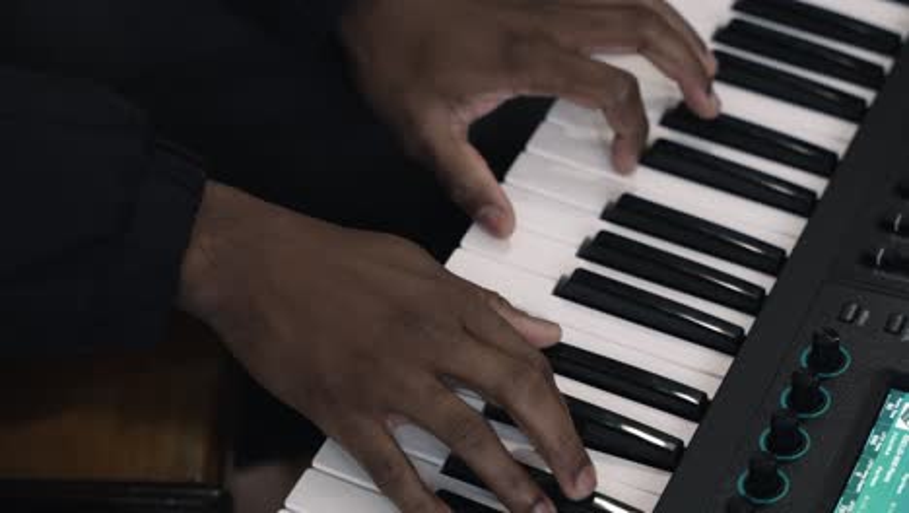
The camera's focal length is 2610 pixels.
How far into the scene is the black key at pixel (614, 434), counting from the camera, in cm? Return JSON.
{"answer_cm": 115.1}

Work out how long the white key at pixel (566, 265) is. I need it in cm. Return JSON.
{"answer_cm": 14.3}

What depth would a depth sensor at the camera report for the white key at pixel (566, 265), in cm? Return JSON.
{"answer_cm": 123.9}

how far apart the white key at pixel (566, 265) and the black key at pixel (614, 434)
I need it in cm. Return JSON.
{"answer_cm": 11.6}

